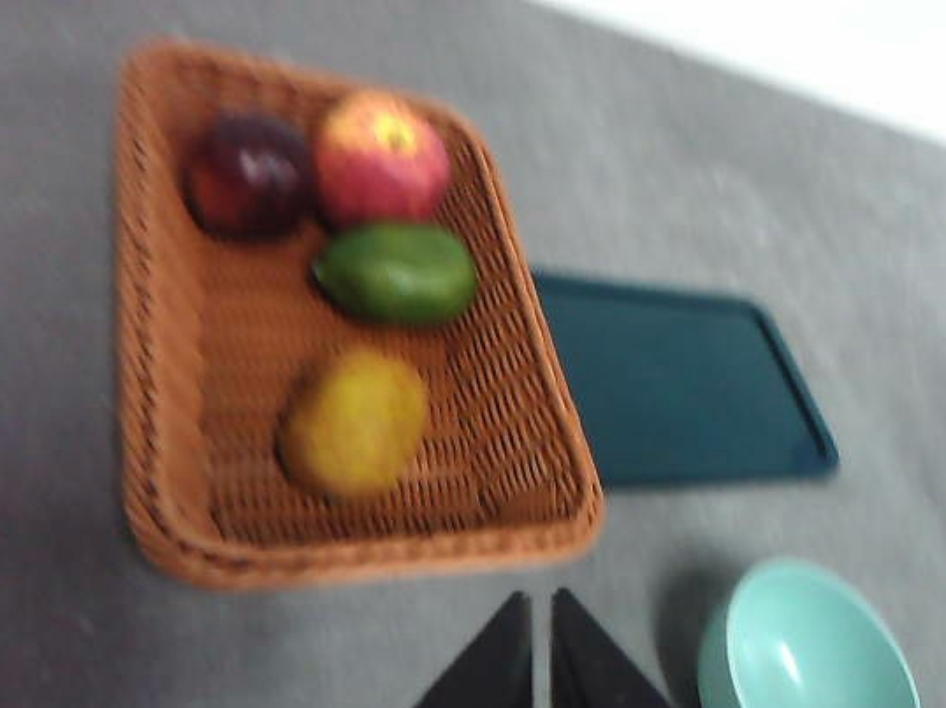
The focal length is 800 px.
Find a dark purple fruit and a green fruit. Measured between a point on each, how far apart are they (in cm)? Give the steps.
Dark purple fruit: at (250, 171), depth: about 37.6 cm
Green fruit: at (407, 273), depth: about 39.6 cm
Offset across the image: about 8.3 cm
Depth offset = 39.6 - 37.6 = 2.0 cm
Total distance = sqrt(offset across the image^2 + depth offset^2) = sqrt(8.3^2 + 2.0^2) = 8.5 cm
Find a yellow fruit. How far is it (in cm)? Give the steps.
Position in the image: (350, 431)
Opposite edges: (328, 493), (381, 354)
Size in the image = sqrt((381 - 328)^2 + (493 - 354)^2) = 149 px
Physical size: about 6.8 cm
Depth = focal length * physical size / size in the image = 800 * 6.8 / 149 = 36.5 cm
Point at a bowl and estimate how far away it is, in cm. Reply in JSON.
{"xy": [804, 680], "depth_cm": 43.9}
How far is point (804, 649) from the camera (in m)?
0.442
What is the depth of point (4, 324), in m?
0.348
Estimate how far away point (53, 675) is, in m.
0.288
